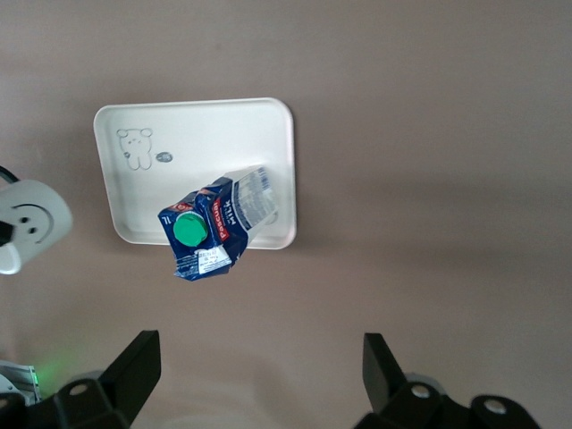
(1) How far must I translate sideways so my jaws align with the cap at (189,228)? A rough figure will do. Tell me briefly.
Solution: Should be 9 cm left.
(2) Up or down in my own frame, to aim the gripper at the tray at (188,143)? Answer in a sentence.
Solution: It's up in the gripper's frame.
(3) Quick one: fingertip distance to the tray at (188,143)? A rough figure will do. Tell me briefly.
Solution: 41 cm from the fingertips.
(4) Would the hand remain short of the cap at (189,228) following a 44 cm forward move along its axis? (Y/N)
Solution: N.
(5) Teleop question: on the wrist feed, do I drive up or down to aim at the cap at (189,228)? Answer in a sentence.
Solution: Go up.
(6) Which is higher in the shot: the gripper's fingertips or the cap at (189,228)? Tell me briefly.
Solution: In the shot, the cap at (189,228) appears higher than the gripper's fingertips.
